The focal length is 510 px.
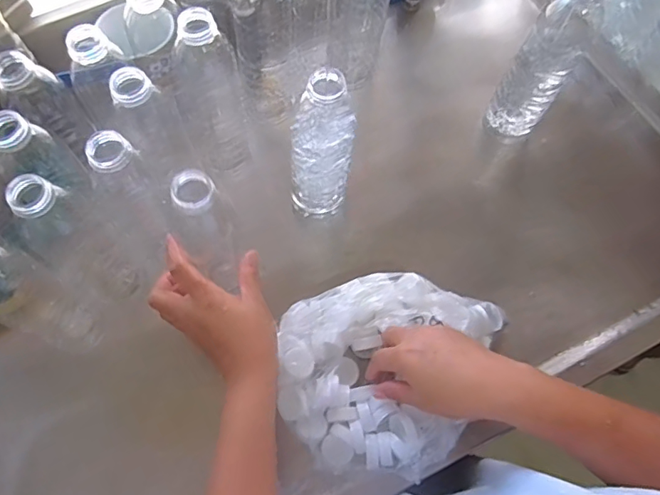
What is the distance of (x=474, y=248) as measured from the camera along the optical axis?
590mm

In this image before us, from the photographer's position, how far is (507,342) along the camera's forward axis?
1.772 ft

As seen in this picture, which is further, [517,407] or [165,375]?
[165,375]

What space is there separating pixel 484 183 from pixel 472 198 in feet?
0.090

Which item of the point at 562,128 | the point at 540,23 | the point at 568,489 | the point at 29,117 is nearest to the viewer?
the point at 568,489

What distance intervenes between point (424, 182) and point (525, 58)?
0.172 meters

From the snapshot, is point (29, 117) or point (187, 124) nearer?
point (29, 117)

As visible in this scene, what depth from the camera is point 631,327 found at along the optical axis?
546mm

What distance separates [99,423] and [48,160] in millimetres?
284

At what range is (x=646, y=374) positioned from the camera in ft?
5.217

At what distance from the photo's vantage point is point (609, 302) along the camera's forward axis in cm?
57.6

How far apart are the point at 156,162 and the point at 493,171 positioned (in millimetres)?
399

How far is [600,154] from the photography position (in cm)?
66.6

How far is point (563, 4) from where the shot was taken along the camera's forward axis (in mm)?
499

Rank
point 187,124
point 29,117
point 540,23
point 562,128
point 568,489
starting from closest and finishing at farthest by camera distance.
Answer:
1. point 568,489
2. point 29,117
3. point 540,23
4. point 187,124
5. point 562,128

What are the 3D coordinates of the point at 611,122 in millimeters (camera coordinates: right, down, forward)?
(359, -158, 679)

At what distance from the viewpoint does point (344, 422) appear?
47.8cm

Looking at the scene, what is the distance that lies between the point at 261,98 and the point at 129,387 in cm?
37.4

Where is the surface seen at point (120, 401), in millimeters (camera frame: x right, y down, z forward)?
(-232, 170, 544)

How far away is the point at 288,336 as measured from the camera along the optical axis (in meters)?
0.504

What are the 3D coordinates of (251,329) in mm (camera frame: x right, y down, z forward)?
(-68, 71, 432)

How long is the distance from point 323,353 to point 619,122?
0.494 metres

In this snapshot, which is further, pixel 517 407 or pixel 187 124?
pixel 187 124
